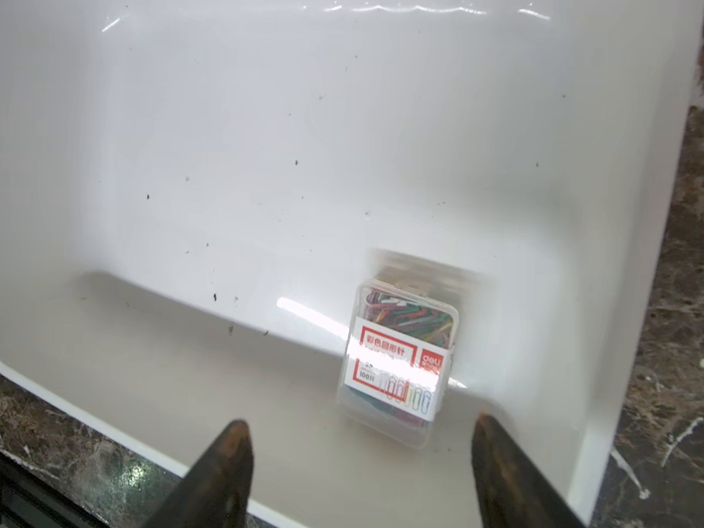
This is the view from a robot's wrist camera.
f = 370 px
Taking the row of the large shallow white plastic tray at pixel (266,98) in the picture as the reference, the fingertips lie below it.
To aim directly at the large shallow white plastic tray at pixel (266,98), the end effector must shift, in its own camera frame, up.
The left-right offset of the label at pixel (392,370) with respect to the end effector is 15 mm to the right.
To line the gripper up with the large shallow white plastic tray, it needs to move 59 mm to the left.
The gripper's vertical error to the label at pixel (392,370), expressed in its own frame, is 47 mm down.
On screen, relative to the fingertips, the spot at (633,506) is lower.
